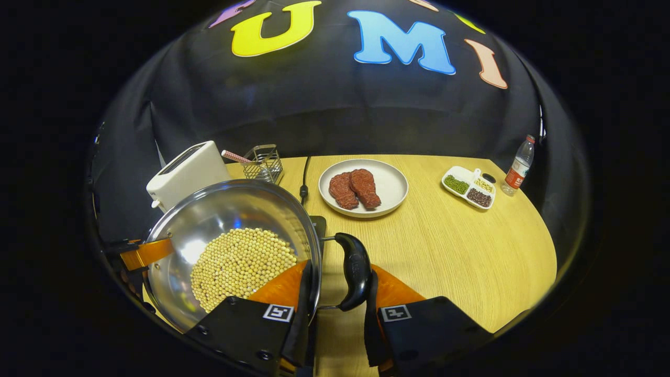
distance from camera to pixel (355, 244)? Answer in m.
Roughly 0.126 meters.
Give the pixel coordinates of a plate.
(392, 183)
I'm trying to tell which is farther from the camera, pixel (436, 254) or pixel (220, 93).
Pixel (220, 93).
